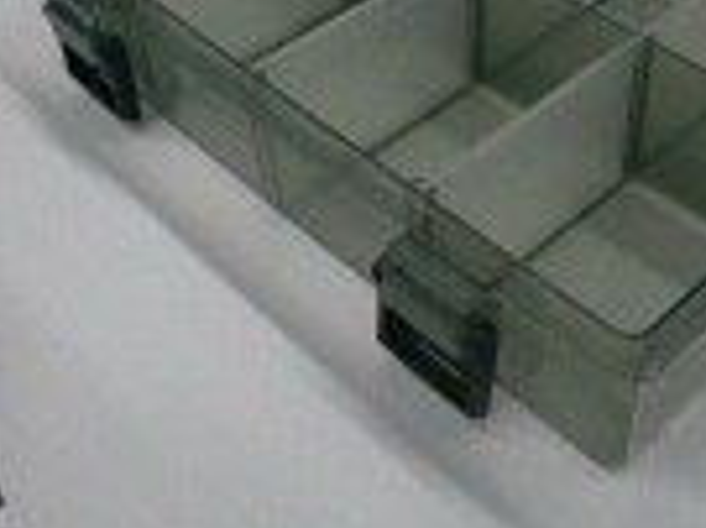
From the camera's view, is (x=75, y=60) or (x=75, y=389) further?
(x=75, y=60)

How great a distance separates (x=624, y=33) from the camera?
229mm

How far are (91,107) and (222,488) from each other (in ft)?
0.385

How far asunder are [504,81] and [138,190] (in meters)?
0.090

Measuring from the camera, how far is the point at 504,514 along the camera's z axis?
204mm

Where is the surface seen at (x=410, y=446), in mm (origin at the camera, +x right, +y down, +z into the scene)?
(11, 34, 215)

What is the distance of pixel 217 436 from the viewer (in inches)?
8.66

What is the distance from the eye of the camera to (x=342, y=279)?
24.3cm

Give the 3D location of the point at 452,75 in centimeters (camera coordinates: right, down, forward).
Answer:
(2.4, -4.5, 27.0)

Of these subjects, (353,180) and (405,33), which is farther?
(405,33)

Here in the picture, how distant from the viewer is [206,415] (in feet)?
0.734

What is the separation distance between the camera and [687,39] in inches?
9.40

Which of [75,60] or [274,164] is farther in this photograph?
[75,60]

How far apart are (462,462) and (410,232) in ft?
0.144

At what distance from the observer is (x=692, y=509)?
0.201m

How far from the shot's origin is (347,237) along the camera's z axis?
0.238 metres

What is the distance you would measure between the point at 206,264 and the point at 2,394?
4.9cm

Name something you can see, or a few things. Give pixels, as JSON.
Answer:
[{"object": "smoky clear plastic compartment box", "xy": [499, 70]}]
